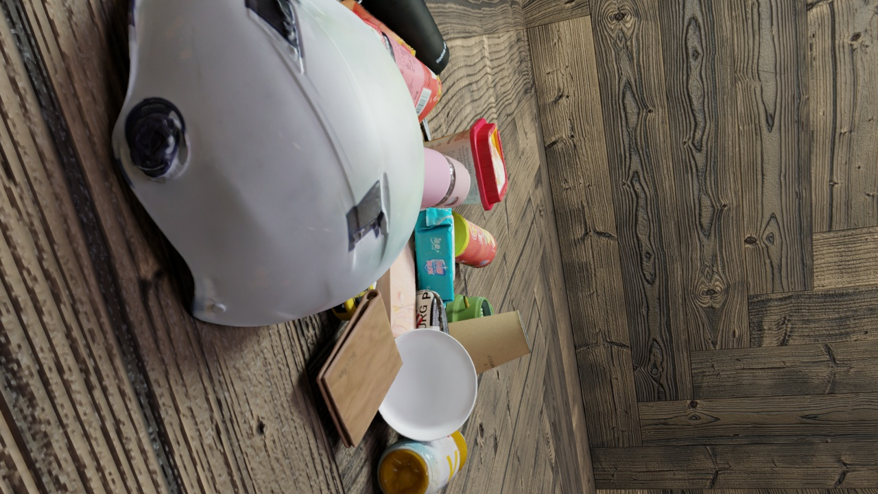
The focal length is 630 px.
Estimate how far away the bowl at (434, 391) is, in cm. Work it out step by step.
Opposite edges: (427, 328), (427, 441)
Physical size ≈ 12.6 cm
Size in the image = 441 - 328 = 113 px
Distance from the camera = focal length * physical size / size in the image = 630 * 12.6 / 113 = 70.2 cm
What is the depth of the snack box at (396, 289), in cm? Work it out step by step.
Opposite edges: (405, 244), (411, 330)
Physical size ≈ 10.1 cm
Size in the image = sqrt((411 - 405)^2 + (330 - 244)^2) = 86 px
Distance from the camera = focal length * physical size / size in the image = 630 * 10.1 / 86 = 74.0 cm
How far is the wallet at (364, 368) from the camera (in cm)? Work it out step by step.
Opposite edges: (376, 290), (350, 447)
Physical size ≈ 14.9 cm
Size in the image = sqrt((376 - 350)^2 + (447 - 290)^2) = 159 px
Distance from the camera = focal length * physical size / size in the image = 630 * 14.9 / 159 = 59.0 cm
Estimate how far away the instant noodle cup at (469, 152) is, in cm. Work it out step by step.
Opposite edges: (456, 132), (491, 209)
Physical size ≈ 11.8 cm
Size in the image = sqrt((491 - 456)^2 + (209 - 132)^2) = 85 px
Distance from the camera = focal length * physical size / size in the image = 630 * 11.8 / 85 = 87.5 cm
